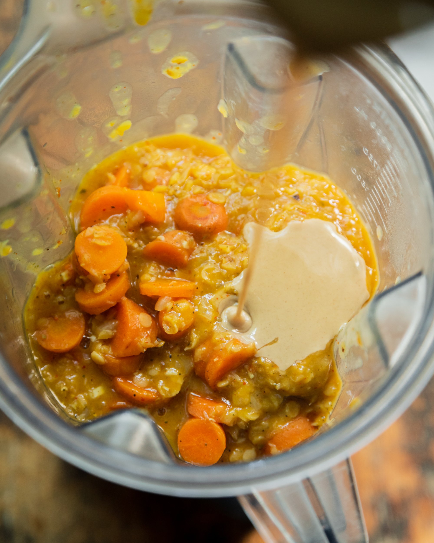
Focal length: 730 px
Input: How far into the scene is the round carrot slice at pixel (100, 251), counting from the camera? Answer in millimetres. No need to be exact.
Output: 254 mm.
Input: In the real world, how wide is the creamy beige sauce? Answer in millimetres. No need to be exact.
Output: 42 mm.
Input: Looking at the picture, what's the actual width of the thick soup mixture? Answer in millimetres. No need to be exact.
Output: 123 mm.
Input: Looking at the picture, what's the actual width of the round carrot slice at pixel (100, 251)? Answer in millimetres. No need to be exact.
Output: 18 mm.
